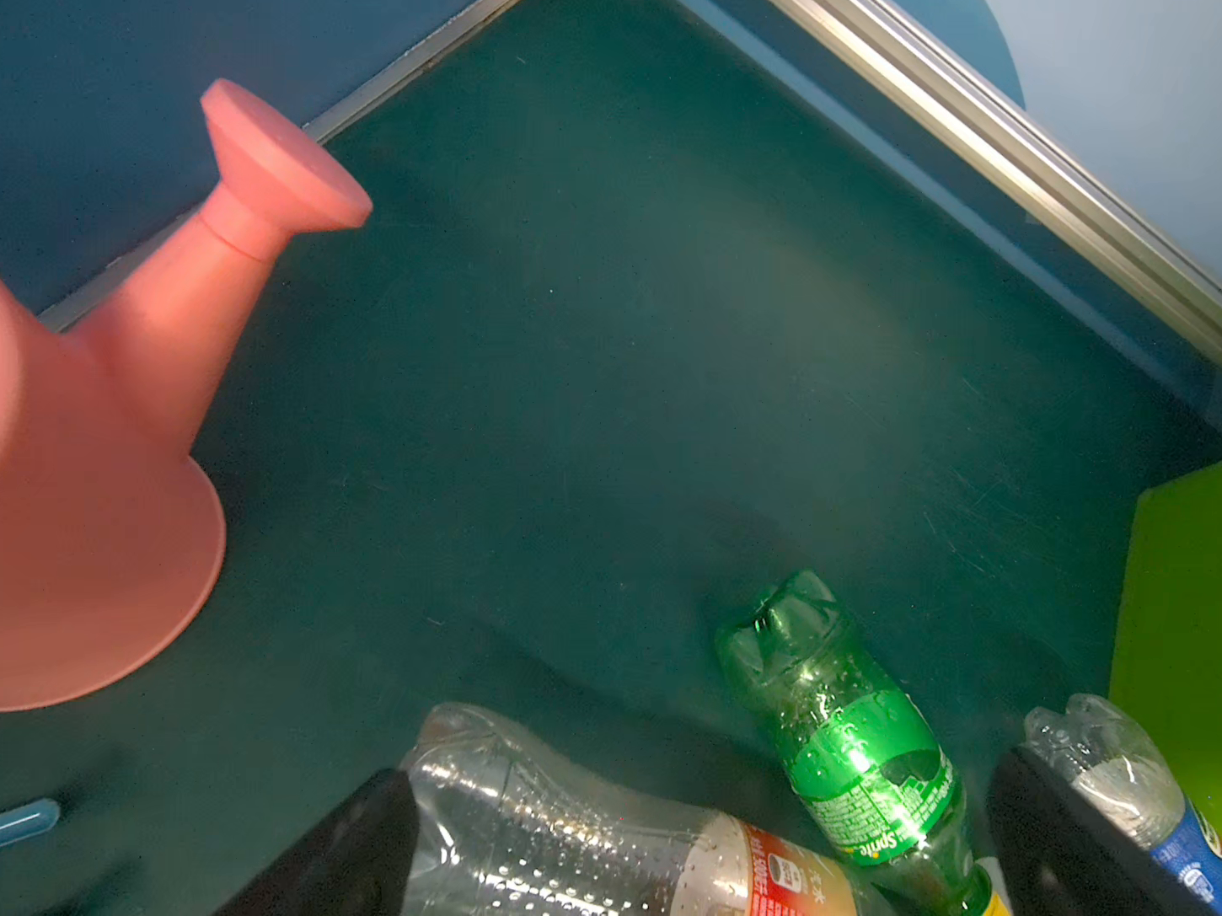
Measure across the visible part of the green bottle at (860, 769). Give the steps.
Actual size ~ 5.7 cm
Edge pixels: (807, 806), (925, 725)
Apparent size = sqrt((925 - 807)**2 + (806 - 725)**2) = 143 px
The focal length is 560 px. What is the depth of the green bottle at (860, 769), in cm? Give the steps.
Distance = focal length * actual size / apparent size = 560 * 5.7 / 143 = 22.3 cm
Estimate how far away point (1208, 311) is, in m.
0.377
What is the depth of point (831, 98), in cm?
42.3
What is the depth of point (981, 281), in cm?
43.6
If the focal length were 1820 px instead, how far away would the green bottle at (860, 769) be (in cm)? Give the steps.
Distance = focal length * actual size / apparent size = 1820 * 5.7 / 143 = 72.5 cm
